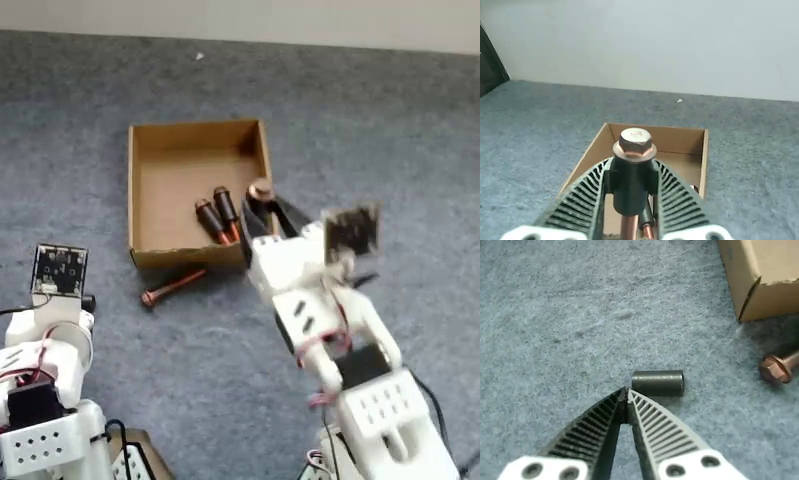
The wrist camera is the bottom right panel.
- Longest side of the loose black sleeve near column 658, row 383 — how long? (Unit: millimeters)
= 35
- Verify: width of the loose black sleeve near column 658, row 383 > 7 mm? (yes/no)
= Yes
- Give me the range from the camera to the loose black sleeve near column 658, row 383. (Unit: millimeters)
= 147
